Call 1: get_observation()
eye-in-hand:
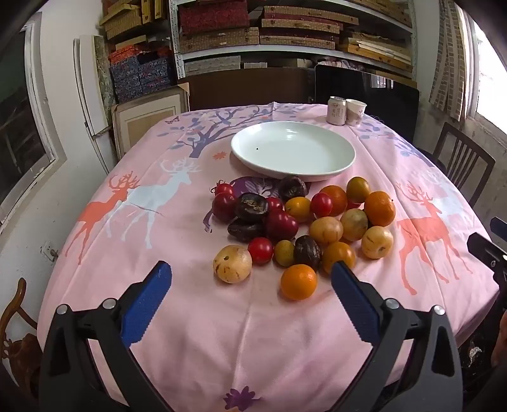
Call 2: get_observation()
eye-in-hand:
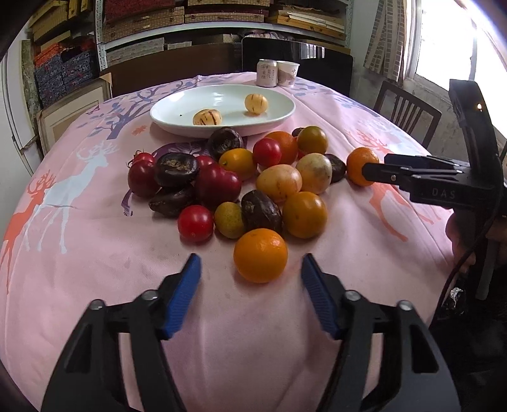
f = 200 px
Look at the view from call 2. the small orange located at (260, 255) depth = 11.5 cm.
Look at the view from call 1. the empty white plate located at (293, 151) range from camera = 40.4 cm.
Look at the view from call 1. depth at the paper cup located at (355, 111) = 51.0 cm.
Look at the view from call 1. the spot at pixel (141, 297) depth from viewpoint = 7.3 cm.
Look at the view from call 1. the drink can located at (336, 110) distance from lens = 52.2 cm.
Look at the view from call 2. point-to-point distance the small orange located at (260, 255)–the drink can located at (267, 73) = 57.0 cm.
